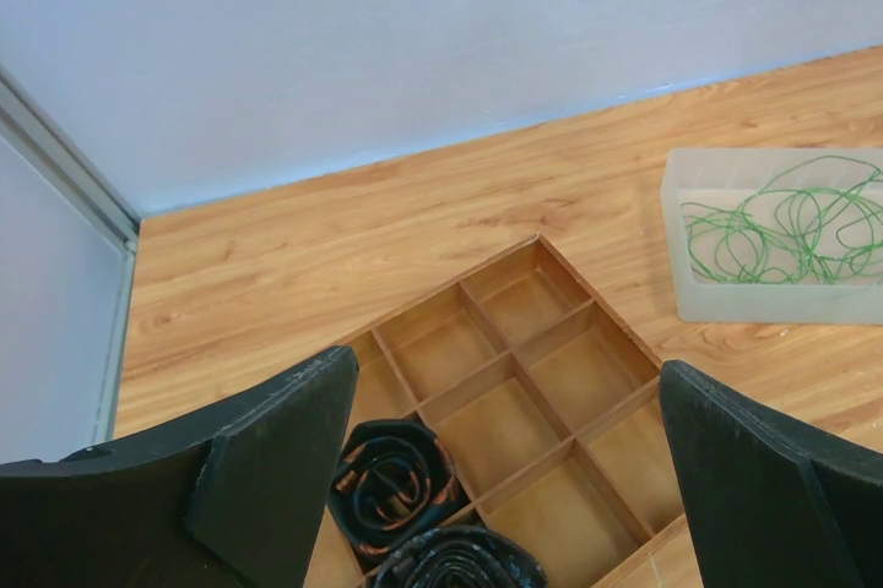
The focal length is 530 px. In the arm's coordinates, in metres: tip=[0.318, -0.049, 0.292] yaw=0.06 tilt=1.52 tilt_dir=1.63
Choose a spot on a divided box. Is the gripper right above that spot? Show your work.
Divided box: pixel (519, 368)
Going straight down, the gripper lands at: (538, 564)
Offset right in the picture: about -0.013 m
Offset up in the picture: about 0.142 m
Picture right, in the arm's axes = (cos(yaw), sin(yaw)) = (cos(0.06), sin(0.06)) = (0.998, 0.060)
Picture up, in the arm's axes = (-sin(yaw), cos(yaw)) = (-0.060, 0.998)
Move = offset right * picture right + offset up * picture up = -0.013 * (0.998, 0.060) + 0.142 * (-0.060, 0.998) = (-0.021, 0.141) m
New position = tip + move = (0.318, -0.049) + (-0.021, 0.141) = (0.297, 0.092) m
Length of the move = sqrt((-0.021)^2 + 0.141^2) = 0.143 m
Lined up (within 0.02 m)? 0.143 >= 0.02, so no
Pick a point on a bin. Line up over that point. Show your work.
Bin: pixel (827, 303)
Going straight down, the gripper lands at: (538, 564)
Offset right in the picture: about 0.248 m
Offset up in the picture: about 0.194 m
Picture right, in the arm's axes = (cos(yaw), sin(yaw)) = (cos(0.06), sin(0.06)) = (0.998, 0.060)
Picture up, in the arm's axes = (-sin(yaw), cos(yaw)) = (-0.060, 0.998)
Move = offset right * picture right + offset up * picture up = 0.248 * (0.998, 0.060) + 0.194 * (-0.060, 0.998) = (0.236, 0.208) m
New position = tip + move = (0.318, -0.049) + (0.236, 0.208) = (0.554, 0.159) m
Length of the move = sqrt(0.236^2 + 0.208^2) = 0.315 m
Lined up already (within 0.02 m)? 0.315 >= 0.02, so no
